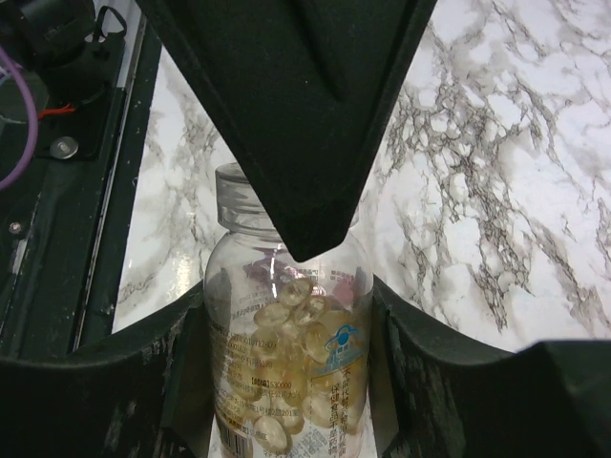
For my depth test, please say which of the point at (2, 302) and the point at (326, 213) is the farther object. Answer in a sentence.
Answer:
Comparing how far the point at (2, 302) and the point at (326, 213) are from the camera, the farther is the point at (2, 302).
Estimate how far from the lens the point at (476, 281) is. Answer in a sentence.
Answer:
In camera coordinates, the point at (476, 281) has a depth of 15.4 inches.
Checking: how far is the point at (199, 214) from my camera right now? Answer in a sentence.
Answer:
The picture puts the point at (199, 214) at a depth of 15.9 inches.
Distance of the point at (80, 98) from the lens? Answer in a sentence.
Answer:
The picture puts the point at (80, 98) at a depth of 17.3 inches.
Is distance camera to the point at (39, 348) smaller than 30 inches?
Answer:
yep
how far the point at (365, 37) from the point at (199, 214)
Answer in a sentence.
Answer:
The point at (199, 214) lies at a distance from the point at (365, 37) of about 14.2 inches.
